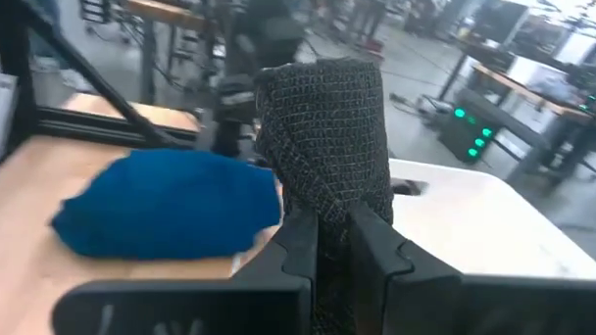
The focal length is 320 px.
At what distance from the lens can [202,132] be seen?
678 millimetres

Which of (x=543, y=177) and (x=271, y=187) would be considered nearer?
(x=271, y=187)

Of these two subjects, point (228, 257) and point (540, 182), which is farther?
point (540, 182)

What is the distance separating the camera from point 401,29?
454.5 cm

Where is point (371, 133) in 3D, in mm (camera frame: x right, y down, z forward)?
(25, -12, 111)

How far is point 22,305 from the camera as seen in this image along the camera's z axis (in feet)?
1.14

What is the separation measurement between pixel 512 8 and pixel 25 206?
15.681ft

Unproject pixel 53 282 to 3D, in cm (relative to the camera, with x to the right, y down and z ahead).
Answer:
(-29.5, 13.9, 37.7)

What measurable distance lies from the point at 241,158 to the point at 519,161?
3.42 m

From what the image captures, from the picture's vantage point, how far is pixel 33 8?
0.47 metres

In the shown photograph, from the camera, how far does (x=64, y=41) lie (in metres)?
0.51

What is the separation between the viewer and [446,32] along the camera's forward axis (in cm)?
430.9

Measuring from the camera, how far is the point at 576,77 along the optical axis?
9.991 ft

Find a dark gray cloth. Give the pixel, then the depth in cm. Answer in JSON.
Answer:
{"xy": [323, 128], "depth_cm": 10.7}

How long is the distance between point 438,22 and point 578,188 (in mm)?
2672

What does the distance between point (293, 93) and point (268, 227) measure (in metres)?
0.43

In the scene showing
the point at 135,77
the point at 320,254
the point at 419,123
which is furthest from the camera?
the point at 419,123

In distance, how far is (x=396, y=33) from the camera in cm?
457.8
